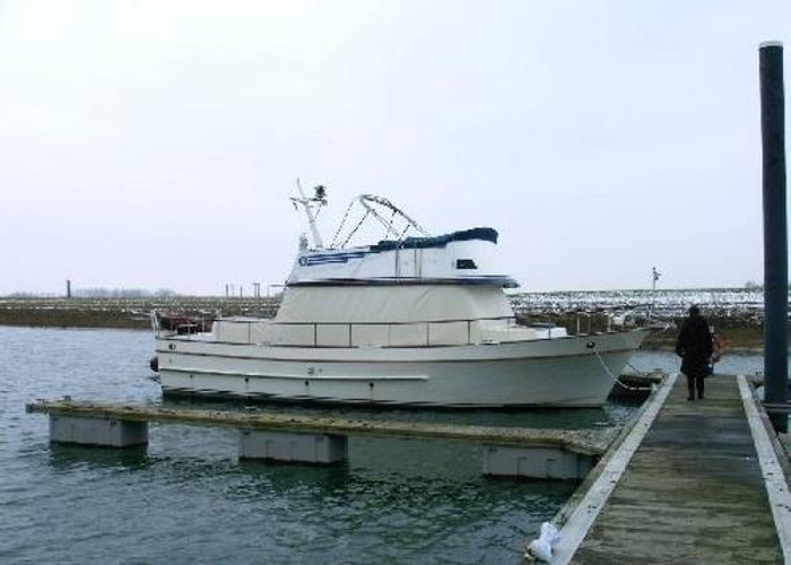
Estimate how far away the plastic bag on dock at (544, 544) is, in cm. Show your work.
Opposite edges: (548, 521), (536, 561)
Physical span ≈ 31.8 cm
Span in the image = √((548 − 536)² + (561 − 521)²) = 42 px
Focal length ≈ 880 px
Depth = focal length × physical span / span in the image = 880 × 31.8 / 42 = 666.3 cm
